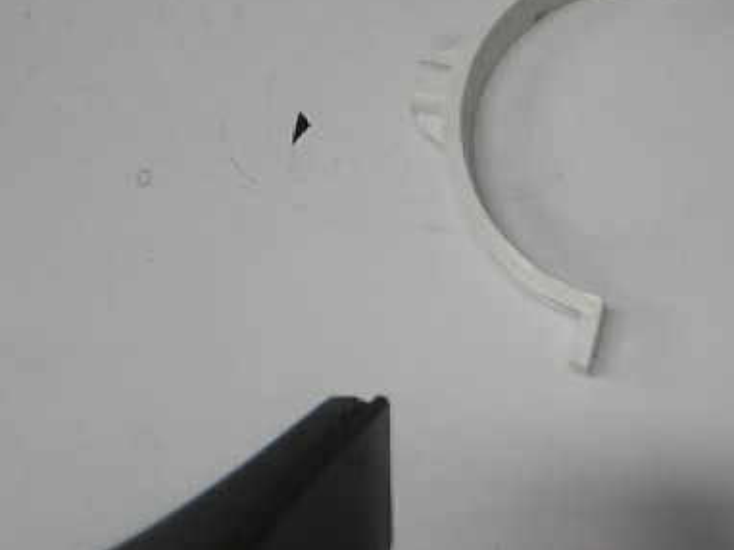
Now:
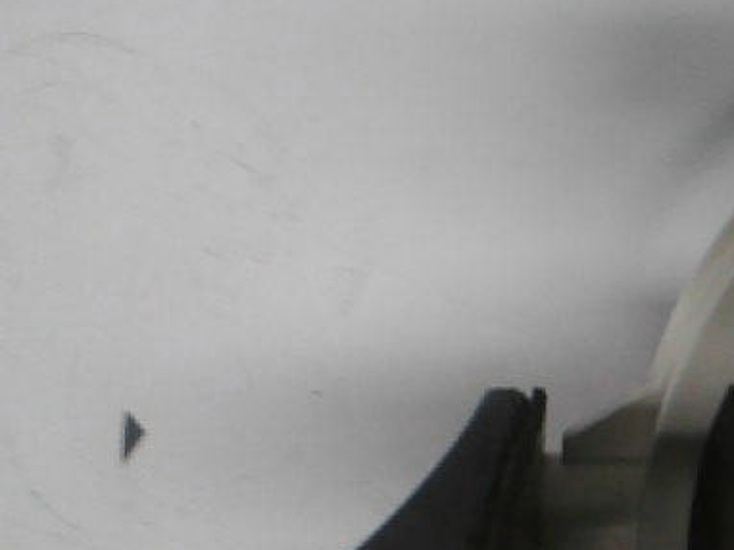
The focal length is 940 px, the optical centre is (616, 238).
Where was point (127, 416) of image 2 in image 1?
[300, 115]
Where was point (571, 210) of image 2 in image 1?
[577, 6]
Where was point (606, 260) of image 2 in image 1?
[596, 34]
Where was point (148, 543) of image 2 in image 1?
[298, 192]
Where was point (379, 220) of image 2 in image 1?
[467, 8]
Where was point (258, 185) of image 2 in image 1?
out of view
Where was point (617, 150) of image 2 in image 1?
out of view
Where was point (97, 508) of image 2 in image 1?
[269, 170]
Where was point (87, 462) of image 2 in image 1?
[269, 142]
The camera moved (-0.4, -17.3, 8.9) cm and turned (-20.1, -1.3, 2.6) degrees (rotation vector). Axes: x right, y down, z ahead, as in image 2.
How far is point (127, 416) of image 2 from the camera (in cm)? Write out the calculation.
Same point in image 1: (300, 115)
Lens distortion: small
Without the rotation = (300, 115) rotated by (20.1, 1.3, -2.6) degrees = (275, -233)
Shift in y = -233 - 416 = -649 px
Pixels from centre = -233 - 238 = -471 px
Depth = (focal length · move down - pixels from centre · move ahead) / shift = (940 · (-17.3) - (-471) · 8.9) / (-649) = (-16262 - (-4191.9)) / (-649) = -12070.1 / (-649) = 18.6 cm
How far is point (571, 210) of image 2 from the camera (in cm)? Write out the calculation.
Same point in image 1: (577, 6)
Lens distortion: small
Without the rotation = (577, 6) rotated by (20.1, 1.3, -2.6) degrees = (573, -393)
Shift in y = -393 - 210 = -603 px
Pixels from centre = -393 - 238 = -631 px
Depth = (focal length · move down - pixels from centre · move ahead) / shift = (940 · (-17.3) - (-631) · 8.9) / (-603) = (-16262 - (-5615.9)) / (-603) = -10646.1 / (-603) = 17.7 cm
